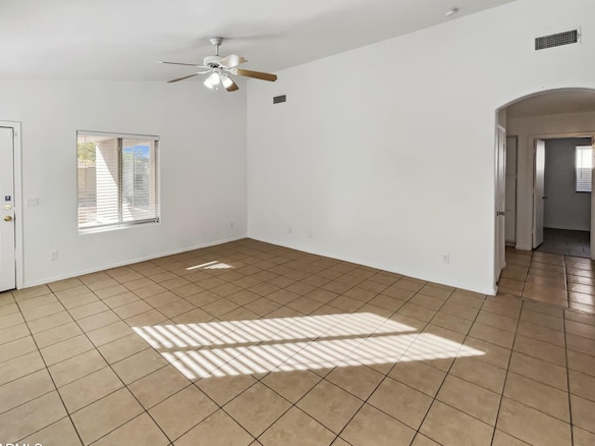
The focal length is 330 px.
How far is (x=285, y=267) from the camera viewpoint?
5.28 m

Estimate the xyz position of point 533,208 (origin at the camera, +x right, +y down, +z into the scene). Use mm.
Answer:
(4580, -283, 6508)

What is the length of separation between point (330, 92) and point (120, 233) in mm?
4203

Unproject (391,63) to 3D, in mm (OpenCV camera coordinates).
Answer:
(1346, -2288, 4757)

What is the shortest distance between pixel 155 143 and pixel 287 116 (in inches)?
97.1

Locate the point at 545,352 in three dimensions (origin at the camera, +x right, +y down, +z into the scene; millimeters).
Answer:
(2138, 1124, 2875)

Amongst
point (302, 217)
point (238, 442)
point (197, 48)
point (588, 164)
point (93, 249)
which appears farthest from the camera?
point (588, 164)

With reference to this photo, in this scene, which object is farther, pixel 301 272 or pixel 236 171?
pixel 236 171

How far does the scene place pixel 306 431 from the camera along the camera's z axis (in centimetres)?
198

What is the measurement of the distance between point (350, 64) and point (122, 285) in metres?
4.75

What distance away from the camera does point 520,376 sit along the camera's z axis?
8.35ft

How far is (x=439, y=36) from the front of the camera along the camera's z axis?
430 cm

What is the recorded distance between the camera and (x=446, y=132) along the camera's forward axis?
4.36m

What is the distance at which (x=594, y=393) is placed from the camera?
2358mm

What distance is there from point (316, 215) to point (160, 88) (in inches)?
137

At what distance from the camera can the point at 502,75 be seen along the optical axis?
3.88 m

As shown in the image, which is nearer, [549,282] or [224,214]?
[549,282]

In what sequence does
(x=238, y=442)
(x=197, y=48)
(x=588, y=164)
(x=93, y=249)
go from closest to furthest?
(x=238, y=442), (x=197, y=48), (x=93, y=249), (x=588, y=164)

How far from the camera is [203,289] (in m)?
4.28

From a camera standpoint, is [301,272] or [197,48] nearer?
[197,48]

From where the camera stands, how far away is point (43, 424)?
197 cm

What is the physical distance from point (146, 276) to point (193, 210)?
1.83 meters

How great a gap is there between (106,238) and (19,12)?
3457mm
